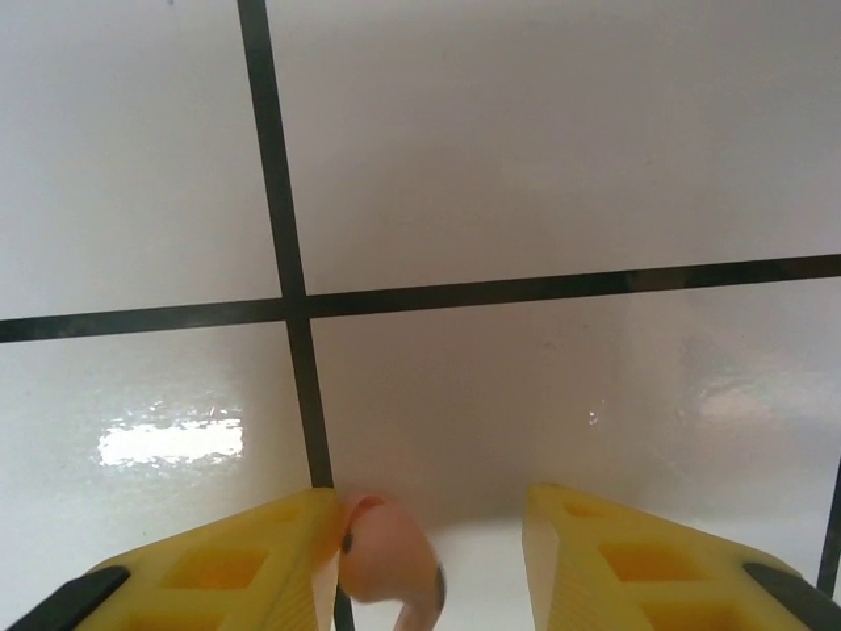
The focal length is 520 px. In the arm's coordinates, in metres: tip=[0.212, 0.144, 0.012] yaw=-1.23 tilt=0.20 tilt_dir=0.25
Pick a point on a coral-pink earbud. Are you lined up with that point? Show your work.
Coral-pink earbud: at (388, 559)
Where the gripper would land: (430, 497)
Offset right in the image ≈ -0.008 m
Offset up in the image ≈ -0.008 m
Image right, in the arm's axes = (cos(yaw), sin(yaw)) = (cos(-1.23), sin(-1.23)) = (0.334, -0.942)
Image up, in the arm's axes = (-sin(yaw), cos(yaw)) = (0.942, 0.334)
Move = offset right * image right + offset up * image up = -0.008 * (0.334, -0.942) + (-0.008) * (0.942, 0.334) = (-0.010, 0.005) m
Goal = tip + move = (0.212, 0.144) + (-0.010, 0.005) = (0.202, 0.149) m
Length of the move = sqrt((-0.010)^2 + 0.005^2) = 0.011 m
Lined up (within 0.02 m)? 0.011 < 0.02, so yes
